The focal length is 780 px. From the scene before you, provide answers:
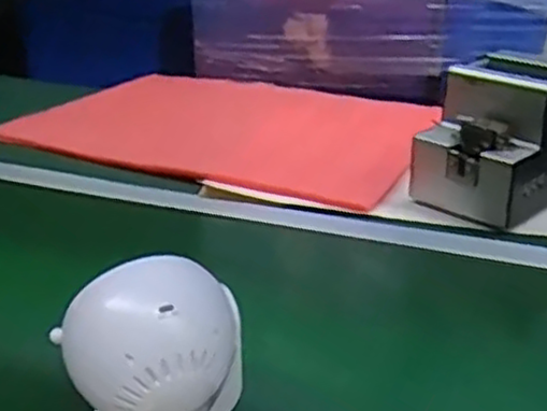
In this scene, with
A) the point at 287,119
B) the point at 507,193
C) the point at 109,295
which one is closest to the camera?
the point at 109,295

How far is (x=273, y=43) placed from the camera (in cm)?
125.6

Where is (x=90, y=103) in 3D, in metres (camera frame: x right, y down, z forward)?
(-0.285, -0.158, 1.217)

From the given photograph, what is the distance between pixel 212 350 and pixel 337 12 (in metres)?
0.842

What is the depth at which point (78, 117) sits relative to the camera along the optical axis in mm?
1175

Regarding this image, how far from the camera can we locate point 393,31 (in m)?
1.195

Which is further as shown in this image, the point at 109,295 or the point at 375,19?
the point at 375,19

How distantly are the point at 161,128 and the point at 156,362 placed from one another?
0.733 meters

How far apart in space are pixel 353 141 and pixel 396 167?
94 millimetres

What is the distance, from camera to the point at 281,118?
115.7 centimetres

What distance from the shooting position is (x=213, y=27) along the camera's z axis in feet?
4.191

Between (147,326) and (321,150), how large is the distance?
25.35 inches

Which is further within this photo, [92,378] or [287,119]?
[287,119]

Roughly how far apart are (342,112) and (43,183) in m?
0.469

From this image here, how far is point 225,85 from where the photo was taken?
127.6cm

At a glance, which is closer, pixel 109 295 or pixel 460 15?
pixel 109 295

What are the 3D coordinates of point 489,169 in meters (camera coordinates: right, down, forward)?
(0.224, -0.037, 0.805)

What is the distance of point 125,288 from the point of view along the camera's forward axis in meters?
0.473

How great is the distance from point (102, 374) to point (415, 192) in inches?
19.14

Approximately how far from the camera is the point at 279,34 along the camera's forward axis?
124.4cm

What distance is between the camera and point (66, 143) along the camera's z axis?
1.106 metres

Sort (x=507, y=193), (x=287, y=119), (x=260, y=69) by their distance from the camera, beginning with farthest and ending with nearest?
1. (x=260, y=69)
2. (x=287, y=119)
3. (x=507, y=193)

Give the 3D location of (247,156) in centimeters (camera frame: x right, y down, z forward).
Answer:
(-3.5, -6.6, 105.5)
